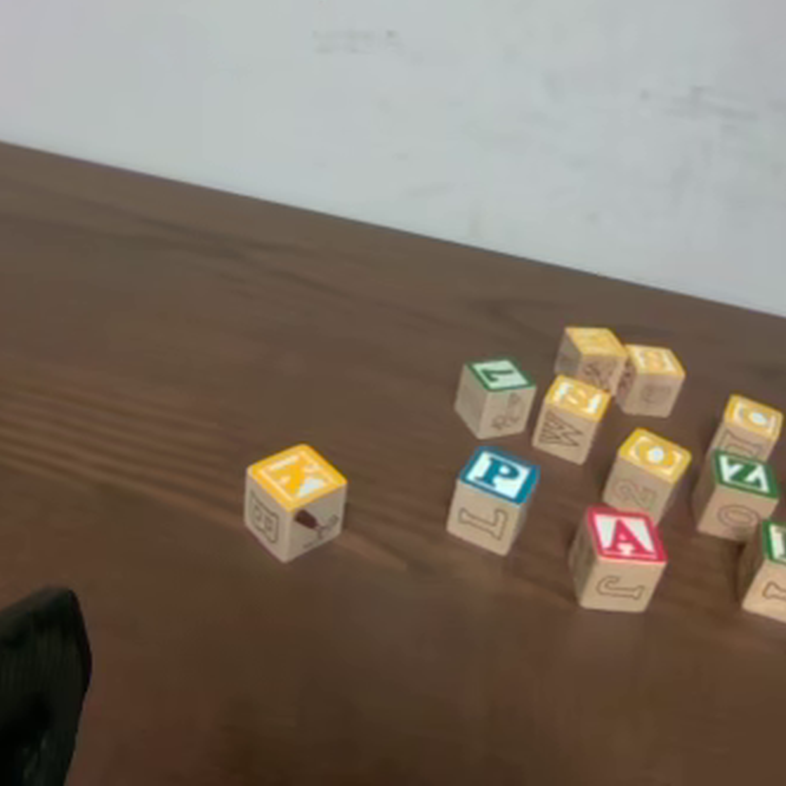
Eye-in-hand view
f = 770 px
axial distance tip to the blue-lettered cube located at (496, 482)	20.4 cm
the blue-lettered cube located at (496, 482) lateral offset from jaws	right 2.0 cm
